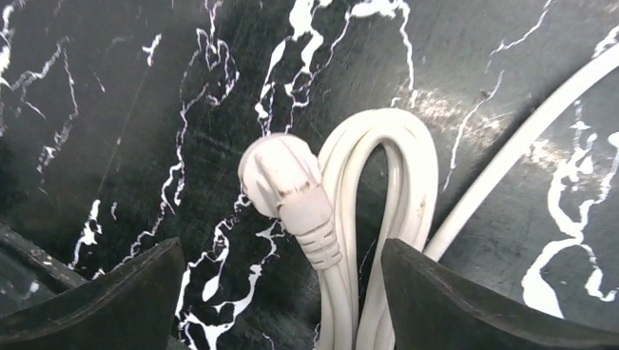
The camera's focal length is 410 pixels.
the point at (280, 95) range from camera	198 mm
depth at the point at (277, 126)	198 mm
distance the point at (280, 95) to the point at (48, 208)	153 mm
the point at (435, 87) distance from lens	182 mm
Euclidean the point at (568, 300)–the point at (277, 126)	144 mm
